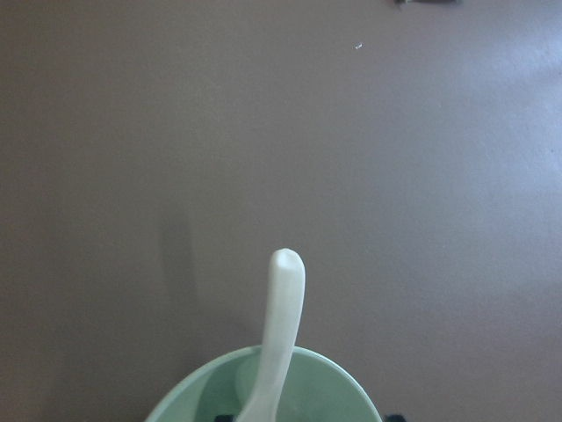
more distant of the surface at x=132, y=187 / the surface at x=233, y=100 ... The surface at x=233, y=100
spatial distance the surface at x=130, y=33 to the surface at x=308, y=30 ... 14.1 cm
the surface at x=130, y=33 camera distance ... 26.3 cm
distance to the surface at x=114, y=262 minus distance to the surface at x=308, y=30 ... -10.6 cm
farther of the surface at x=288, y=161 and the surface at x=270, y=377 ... The surface at x=288, y=161
